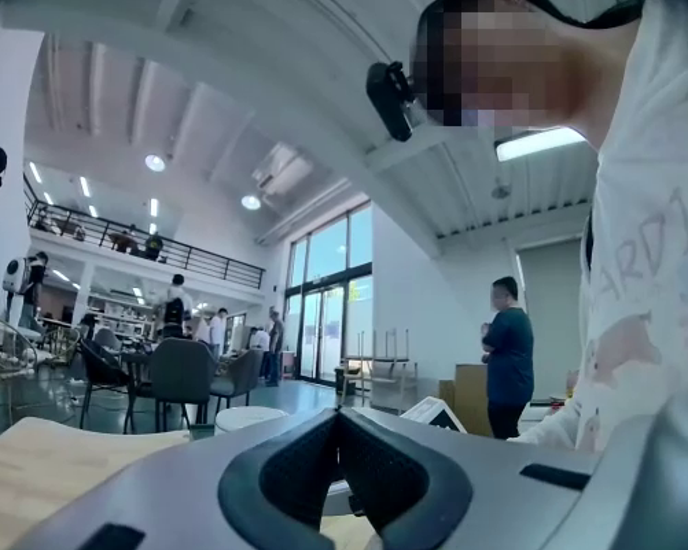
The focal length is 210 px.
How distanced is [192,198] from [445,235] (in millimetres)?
6203

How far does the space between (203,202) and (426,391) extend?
22.668 feet

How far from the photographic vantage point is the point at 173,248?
438.4 centimetres

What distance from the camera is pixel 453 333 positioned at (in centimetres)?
295.1

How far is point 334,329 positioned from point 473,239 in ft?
10.680

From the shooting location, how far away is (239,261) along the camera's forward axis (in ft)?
17.962

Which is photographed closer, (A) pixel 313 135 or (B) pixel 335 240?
(A) pixel 313 135

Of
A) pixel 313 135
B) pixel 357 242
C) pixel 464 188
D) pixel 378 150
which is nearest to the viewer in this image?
pixel 313 135

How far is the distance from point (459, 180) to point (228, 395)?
307.9cm

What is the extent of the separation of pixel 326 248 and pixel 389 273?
209.1 cm

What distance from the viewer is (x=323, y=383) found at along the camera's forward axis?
165.05 inches

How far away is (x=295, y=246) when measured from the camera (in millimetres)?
6136

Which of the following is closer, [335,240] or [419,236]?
[419,236]

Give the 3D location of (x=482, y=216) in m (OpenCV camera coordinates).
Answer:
(2.061, -0.924, 2.816)

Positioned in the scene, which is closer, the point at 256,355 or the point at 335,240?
the point at 256,355

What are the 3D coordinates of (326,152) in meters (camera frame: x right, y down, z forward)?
(-0.141, -1.068, 1.704)

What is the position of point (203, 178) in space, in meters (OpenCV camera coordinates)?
(-3.943, -2.903, 5.079)

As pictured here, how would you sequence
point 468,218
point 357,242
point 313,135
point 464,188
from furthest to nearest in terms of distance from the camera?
point 357,242, point 468,218, point 464,188, point 313,135

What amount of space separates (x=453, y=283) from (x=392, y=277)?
112.9 cm

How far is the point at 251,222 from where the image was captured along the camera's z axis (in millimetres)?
5916

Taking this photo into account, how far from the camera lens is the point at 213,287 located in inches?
186.26

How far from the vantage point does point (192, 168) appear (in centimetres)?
470.5

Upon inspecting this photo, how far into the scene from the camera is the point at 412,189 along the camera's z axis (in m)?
2.506
